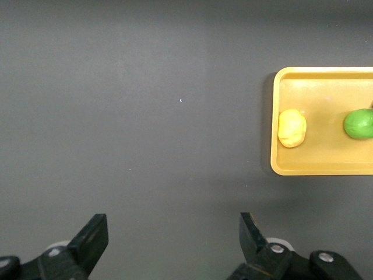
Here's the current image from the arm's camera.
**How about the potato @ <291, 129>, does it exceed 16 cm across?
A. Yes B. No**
B.

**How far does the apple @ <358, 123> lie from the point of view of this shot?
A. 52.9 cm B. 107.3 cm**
A.

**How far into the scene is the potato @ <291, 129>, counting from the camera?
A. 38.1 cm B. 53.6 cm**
B.

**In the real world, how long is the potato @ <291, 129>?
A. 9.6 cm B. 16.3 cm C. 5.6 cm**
A.

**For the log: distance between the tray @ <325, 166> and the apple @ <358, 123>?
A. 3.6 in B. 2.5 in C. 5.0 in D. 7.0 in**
C.

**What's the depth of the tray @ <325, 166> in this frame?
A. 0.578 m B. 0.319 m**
A.

